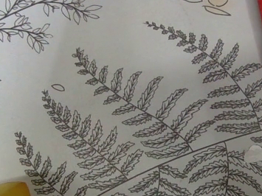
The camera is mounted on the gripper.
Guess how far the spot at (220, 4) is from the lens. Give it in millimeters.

102mm.

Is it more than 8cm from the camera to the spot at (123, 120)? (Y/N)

Y.

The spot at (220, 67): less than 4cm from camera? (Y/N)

N.

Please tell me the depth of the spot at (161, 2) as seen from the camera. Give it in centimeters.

10.7cm.

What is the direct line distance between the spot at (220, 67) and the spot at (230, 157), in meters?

0.032m.

